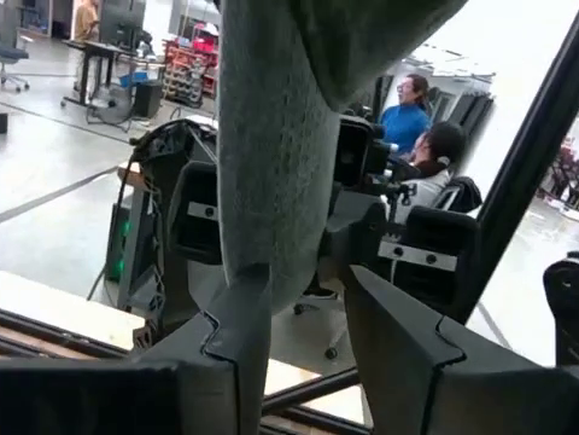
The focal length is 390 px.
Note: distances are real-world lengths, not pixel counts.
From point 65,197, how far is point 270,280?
334.3 centimetres

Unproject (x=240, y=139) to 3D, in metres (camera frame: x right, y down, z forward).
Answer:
(-0.013, -0.021, 0.103)

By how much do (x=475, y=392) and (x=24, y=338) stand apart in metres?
0.754

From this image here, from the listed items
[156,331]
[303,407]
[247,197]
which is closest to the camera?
[247,197]

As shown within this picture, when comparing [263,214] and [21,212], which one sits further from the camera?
[21,212]

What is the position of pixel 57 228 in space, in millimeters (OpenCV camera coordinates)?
(-1554, 76, 2536)

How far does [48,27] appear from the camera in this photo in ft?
17.250

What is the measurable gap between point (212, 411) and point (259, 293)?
4.1 cm

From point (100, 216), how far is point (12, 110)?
9.185 ft

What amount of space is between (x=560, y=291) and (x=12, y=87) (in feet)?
20.296

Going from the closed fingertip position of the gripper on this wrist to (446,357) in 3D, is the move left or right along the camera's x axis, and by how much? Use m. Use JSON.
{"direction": "right", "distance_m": 0.019}

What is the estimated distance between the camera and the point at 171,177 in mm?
539

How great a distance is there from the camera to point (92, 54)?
4.922 m

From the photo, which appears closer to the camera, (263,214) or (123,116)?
(263,214)

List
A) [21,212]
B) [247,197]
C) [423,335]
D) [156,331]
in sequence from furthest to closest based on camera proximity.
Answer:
[21,212], [156,331], [247,197], [423,335]

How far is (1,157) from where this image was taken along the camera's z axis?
327.8cm

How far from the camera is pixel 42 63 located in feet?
18.182

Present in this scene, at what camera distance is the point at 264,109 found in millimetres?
101

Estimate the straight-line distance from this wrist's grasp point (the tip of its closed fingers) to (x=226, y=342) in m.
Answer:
0.049

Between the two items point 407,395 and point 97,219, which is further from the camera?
point 97,219

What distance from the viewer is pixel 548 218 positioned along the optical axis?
17.872ft

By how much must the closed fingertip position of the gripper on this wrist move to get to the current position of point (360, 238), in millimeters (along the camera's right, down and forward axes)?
(33, -8, 107)

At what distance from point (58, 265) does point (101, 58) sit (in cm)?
380.6

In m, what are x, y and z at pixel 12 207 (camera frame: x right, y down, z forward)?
(-1.911, -0.071, 2.597)

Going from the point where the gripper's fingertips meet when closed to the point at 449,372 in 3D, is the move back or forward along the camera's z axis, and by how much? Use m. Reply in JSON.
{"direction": "back", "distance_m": 0.053}

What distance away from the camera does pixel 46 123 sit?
14.569 feet

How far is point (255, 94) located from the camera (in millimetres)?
99
